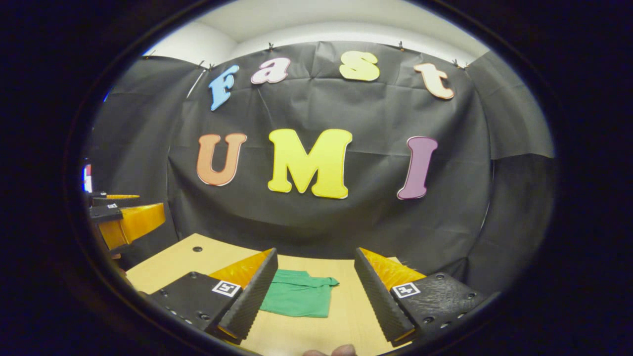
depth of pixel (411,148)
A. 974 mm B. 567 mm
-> B
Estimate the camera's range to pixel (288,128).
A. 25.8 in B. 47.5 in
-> A
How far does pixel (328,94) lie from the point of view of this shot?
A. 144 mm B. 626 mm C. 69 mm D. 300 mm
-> B
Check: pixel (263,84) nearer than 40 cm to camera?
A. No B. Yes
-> A
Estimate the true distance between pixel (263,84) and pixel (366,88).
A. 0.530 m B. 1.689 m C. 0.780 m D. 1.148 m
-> A
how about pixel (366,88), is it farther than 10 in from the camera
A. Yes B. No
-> A
